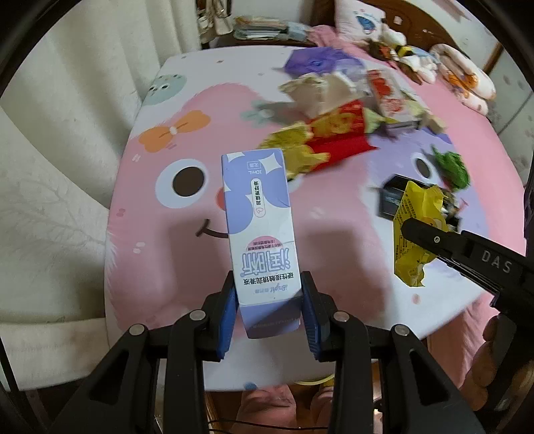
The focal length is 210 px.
Does the tall purple-and-white box measure wider than 0.022 metres across? Reply YES or NO.
Answer: YES.
Estimate the distance between the camera and the purple bag.
Answer: 0.271 metres.
